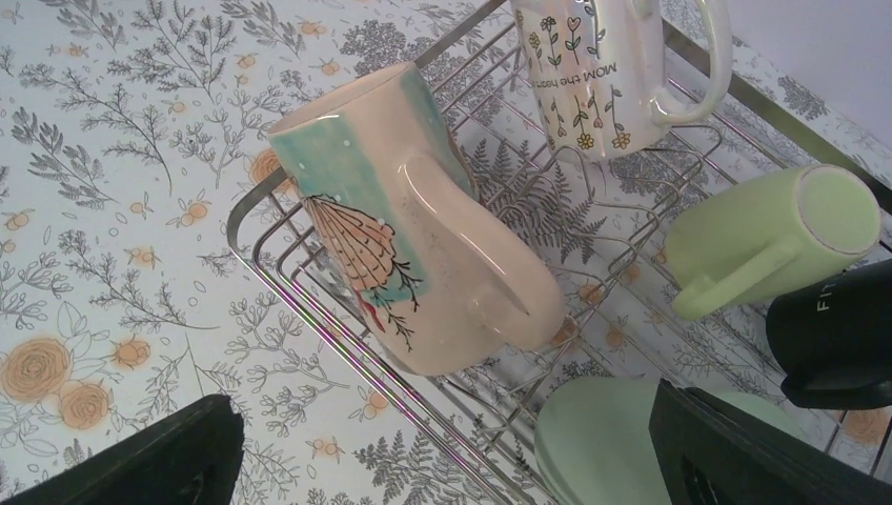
Question: Tell me the gap between the fingertips and the cream patterned mug at column 600, row 73.
Options: 527 mm | 245 mm
Answer: 245 mm

Question: Measure the sideways offset of the black mug at column 836, row 331 from the jaws.
Options: left 242 mm | right 242 mm
Answer: right 242 mm

Question: Left or right of the gripper: the pale green mug at column 768, row 237?
Options: right | left
Answer: right

Question: Should you shift left or right to be lined up with the shell-patterned mug at column 421, row 231?
Options: left | right
Answer: left

Question: From this vantage point, how far off is the pale green mug at column 768, row 237?
Options: 152 mm | 263 mm | 88 mm
Answer: 263 mm

Question: In the approach direction, what's the distance between the fingertips and the shell-patterned mug at column 421, row 231?
Options: 59 mm | 109 mm | 31 mm
Answer: 109 mm

